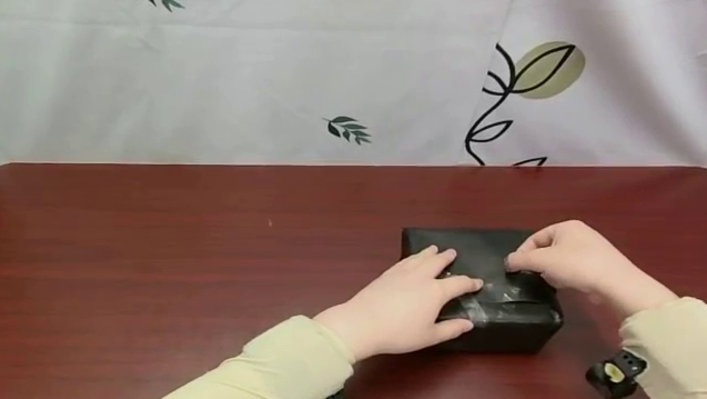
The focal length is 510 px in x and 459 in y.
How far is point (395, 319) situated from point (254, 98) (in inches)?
14.08

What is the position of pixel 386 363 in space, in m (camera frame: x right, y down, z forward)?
(0.031, 0.173, 0.481)

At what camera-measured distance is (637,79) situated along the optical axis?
24.03 inches

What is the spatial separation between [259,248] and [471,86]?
317mm

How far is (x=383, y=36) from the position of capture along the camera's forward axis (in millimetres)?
552

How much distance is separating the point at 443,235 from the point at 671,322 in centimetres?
21.3

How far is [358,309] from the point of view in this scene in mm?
383

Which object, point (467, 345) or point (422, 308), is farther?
point (467, 345)

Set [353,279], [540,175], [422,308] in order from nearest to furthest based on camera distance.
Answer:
[422,308] < [353,279] < [540,175]

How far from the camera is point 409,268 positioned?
445mm

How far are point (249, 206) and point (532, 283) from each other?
345mm

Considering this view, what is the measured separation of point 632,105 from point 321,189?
1.273 feet

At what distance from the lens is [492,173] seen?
711 mm

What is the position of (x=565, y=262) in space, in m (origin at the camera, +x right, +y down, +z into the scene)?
(0.169, 0.056, 0.418)

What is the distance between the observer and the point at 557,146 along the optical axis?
66.9cm

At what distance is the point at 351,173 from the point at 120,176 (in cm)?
31.7

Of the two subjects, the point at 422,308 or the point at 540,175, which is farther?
the point at 540,175

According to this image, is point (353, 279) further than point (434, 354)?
Yes

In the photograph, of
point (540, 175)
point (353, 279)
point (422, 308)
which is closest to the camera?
point (422, 308)

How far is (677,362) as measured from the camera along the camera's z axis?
33.6 cm

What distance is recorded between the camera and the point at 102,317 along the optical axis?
0.506 meters

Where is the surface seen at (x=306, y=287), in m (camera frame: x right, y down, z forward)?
(-0.050, 0.104, 0.539)

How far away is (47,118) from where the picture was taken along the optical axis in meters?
0.617
